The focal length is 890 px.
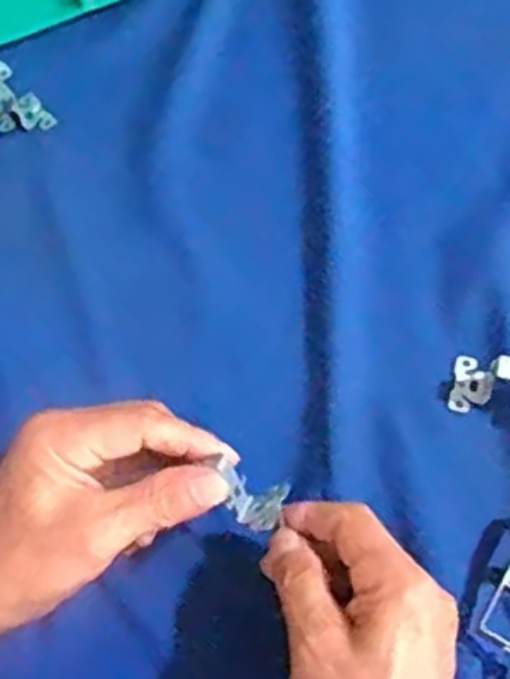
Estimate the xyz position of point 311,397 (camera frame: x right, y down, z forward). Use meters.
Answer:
(0.030, 0.032, 0.477)

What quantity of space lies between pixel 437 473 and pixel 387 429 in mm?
35

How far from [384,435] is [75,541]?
178mm

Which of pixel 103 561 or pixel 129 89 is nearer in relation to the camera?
pixel 103 561

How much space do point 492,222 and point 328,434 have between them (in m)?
0.168

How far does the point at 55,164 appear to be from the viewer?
55.5 cm

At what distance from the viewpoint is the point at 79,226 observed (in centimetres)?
53.7

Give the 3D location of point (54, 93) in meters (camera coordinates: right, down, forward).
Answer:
(-0.128, -0.154, 0.581)

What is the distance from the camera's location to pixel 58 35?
602 millimetres

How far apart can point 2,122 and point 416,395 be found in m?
0.306

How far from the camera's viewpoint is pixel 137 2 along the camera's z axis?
614mm

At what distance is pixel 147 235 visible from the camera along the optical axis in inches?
21.15

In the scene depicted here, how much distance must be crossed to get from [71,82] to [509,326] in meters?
0.316

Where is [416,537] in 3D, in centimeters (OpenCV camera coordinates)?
(8.1, 10.0, 43.8)

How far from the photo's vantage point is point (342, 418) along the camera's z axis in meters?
0.470

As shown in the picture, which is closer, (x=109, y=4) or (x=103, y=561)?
(x=103, y=561)

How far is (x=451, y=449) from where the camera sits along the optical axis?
18.20 inches

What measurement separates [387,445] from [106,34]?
1.099 ft

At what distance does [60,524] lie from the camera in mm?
367

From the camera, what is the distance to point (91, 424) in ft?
1.246
